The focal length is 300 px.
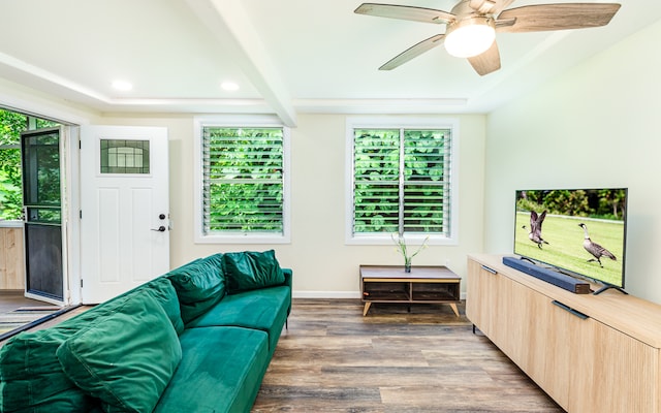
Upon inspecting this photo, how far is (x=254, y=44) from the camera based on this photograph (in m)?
2.05

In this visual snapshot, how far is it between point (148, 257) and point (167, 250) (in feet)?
0.76

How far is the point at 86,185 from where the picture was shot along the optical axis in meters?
3.44

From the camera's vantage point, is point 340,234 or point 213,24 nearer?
point 213,24

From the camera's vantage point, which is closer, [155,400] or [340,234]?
[155,400]

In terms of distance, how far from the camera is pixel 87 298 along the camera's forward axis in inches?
139

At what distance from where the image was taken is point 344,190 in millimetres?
3844

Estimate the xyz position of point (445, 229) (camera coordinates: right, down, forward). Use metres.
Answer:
(1.51, 0.31, 3.92)

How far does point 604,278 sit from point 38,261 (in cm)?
563

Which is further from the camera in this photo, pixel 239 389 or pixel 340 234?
pixel 340 234

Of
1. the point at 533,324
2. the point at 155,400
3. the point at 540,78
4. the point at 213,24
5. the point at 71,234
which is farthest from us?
the point at 71,234

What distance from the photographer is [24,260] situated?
384cm

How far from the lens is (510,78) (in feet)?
8.71

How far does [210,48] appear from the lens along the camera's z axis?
87.8 inches

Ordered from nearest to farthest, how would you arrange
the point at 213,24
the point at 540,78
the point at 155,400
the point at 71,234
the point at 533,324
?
the point at 155,400 → the point at 213,24 → the point at 533,324 → the point at 540,78 → the point at 71,234

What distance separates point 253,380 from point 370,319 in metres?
1.82

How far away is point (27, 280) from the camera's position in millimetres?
3736

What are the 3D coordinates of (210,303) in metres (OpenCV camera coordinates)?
(-0.91, 0.73, 2.26)

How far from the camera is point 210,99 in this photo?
3420mm

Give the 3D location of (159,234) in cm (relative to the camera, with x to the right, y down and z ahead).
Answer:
(-205, 34, 357)

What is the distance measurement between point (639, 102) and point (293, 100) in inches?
114

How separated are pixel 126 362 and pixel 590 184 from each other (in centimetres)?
310

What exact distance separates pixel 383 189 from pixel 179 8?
2836 millimetres
